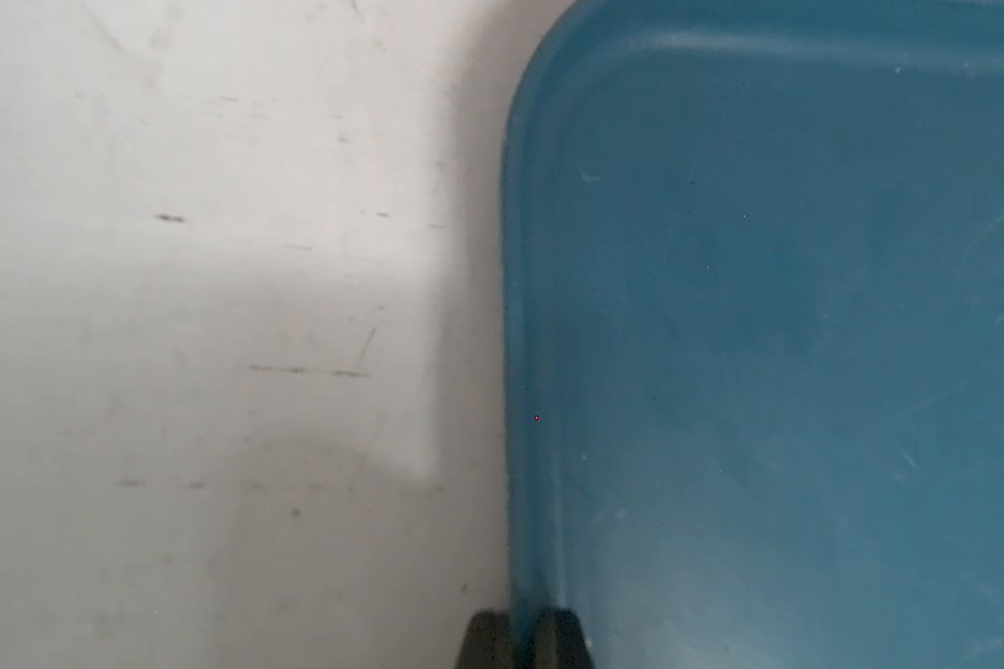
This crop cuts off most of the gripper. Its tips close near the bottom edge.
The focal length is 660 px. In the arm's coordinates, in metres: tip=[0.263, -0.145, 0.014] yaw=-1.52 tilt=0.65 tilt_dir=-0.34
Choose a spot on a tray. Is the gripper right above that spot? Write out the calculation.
Tray: at (991, 294)
Going straight down, the gripper lands at: (535, 636)
Error right in the image ≈ 0.086 m
Error up in the image ≈ 0.048 m
Image right, in the arm's axes = (cos(yaw), sin(yaw)) = (cos(-1.52), sin(-1.52)) = (0.051, -0.999)
Image up, in the arm's axes = (-sin(yaw), cos(yaw)) = (0.999, 0.051)
Move = error right × image right + error up × image up = 0.086 × (0.051, -0.999) + 0.048 × (0.999, 0.051) = (0.052, -0.083) m
New position = tip + move = (0.263, -0.145) + (0.052, -0.083) = (0.315, -0.228) m
Length of the move = √(0.052² + (-0.083)²) = 0.098 m
Lined up (within 0.02 m)? 0.098 ≥ 0.02, so no
